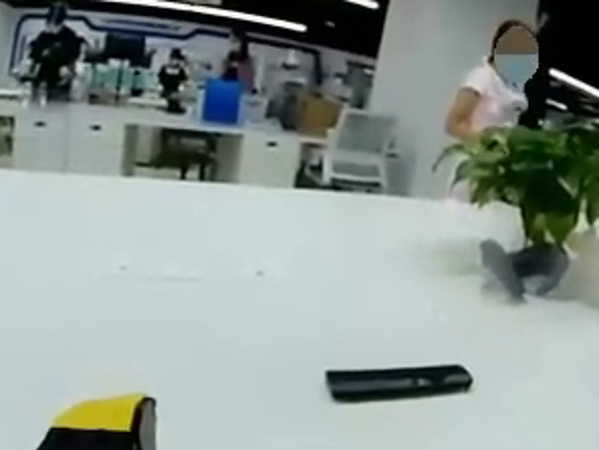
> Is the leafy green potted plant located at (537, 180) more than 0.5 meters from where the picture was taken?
yep
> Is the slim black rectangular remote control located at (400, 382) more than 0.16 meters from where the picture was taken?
yep
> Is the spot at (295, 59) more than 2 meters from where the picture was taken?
yep
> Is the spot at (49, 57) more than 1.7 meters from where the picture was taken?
yep
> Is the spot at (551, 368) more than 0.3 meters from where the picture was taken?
yep
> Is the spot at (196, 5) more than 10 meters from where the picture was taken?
nope
